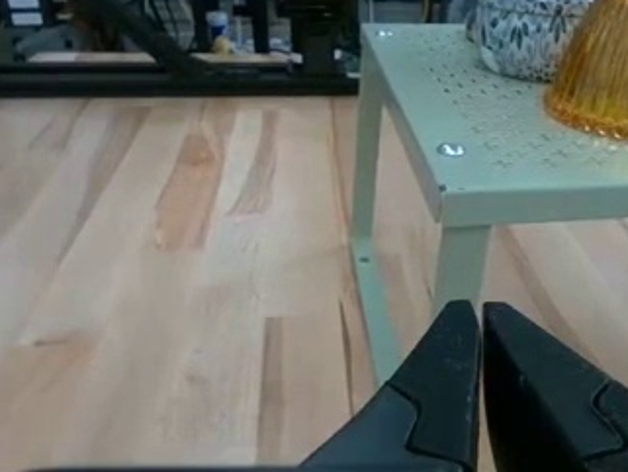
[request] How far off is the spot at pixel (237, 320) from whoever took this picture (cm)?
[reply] 38.2
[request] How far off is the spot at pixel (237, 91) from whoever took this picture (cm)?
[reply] 73.6
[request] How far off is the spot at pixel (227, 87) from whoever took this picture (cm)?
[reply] 73.3
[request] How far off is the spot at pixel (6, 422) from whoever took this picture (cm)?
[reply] 32.3
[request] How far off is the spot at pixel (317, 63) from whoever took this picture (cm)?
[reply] 73.2
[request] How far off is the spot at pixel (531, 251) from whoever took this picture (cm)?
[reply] 43.0
